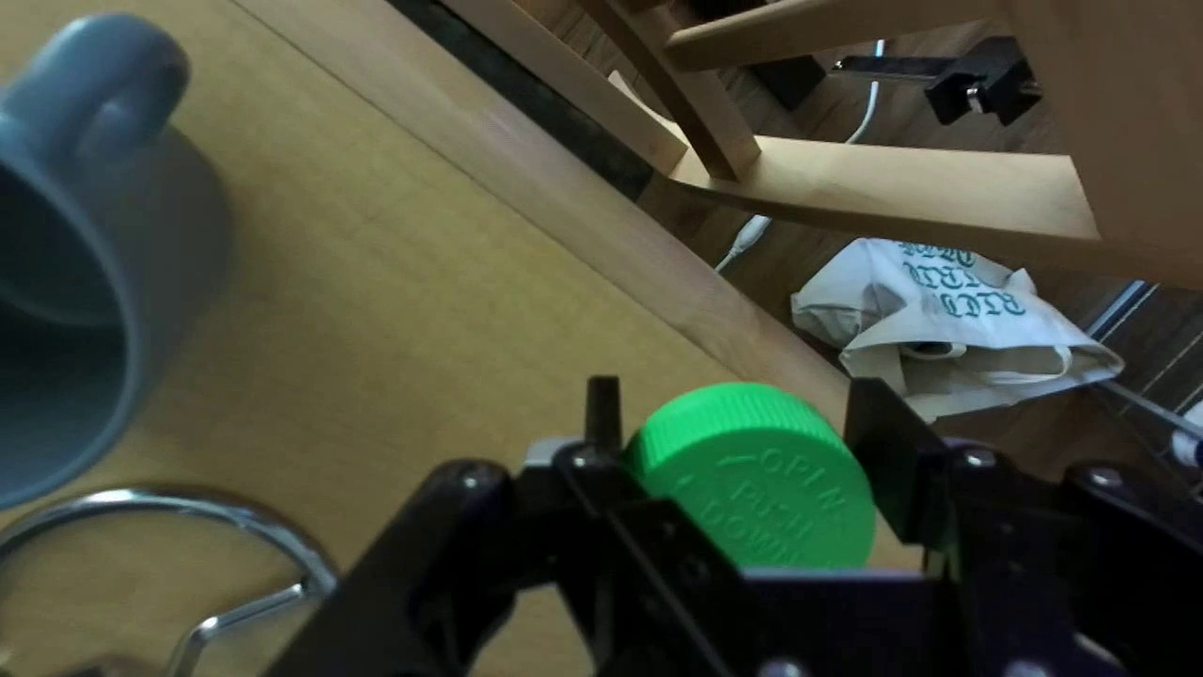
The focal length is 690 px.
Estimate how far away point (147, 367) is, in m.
0.146
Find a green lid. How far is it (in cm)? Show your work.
Pixel: (757, 490)
Opposite edges: (671, 401), (866, 561)
Apparent size = sqrt((866 - 671)^2 + (561 - 401)^2) = 252 px
Physical size ≈ 5.8 cm
Distance = focal length * physical size / apparent size = 690 * 5.8 / 252 = 15.9 cm
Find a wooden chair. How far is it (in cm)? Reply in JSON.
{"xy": [893, 179], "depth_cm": 34.4}
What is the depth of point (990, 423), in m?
1.451
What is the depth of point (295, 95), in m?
0.211
